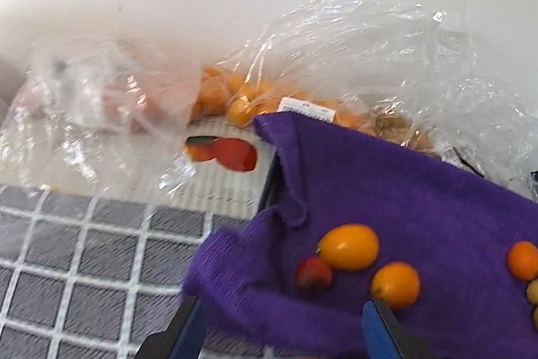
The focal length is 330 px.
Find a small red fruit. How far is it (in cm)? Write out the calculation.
Pixel: (314, 273)
Edges: (296, 274), (332, 274)
Apparent size = 332 - 296 = 36 px
Real size ≈ 2.3 cm
Distance from the camera = focal length * real size / apparent size = 330 * 2.3 / 36 = 21.1 cm
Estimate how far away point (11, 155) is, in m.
0.184
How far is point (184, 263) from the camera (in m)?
0.203
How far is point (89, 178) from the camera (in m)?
0.211
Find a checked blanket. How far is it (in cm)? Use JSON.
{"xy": [22, 276], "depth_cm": 15.9}
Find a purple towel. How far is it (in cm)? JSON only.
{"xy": [423, 212], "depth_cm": 29.7}
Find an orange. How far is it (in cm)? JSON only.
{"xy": [524, 258], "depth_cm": 25.3}
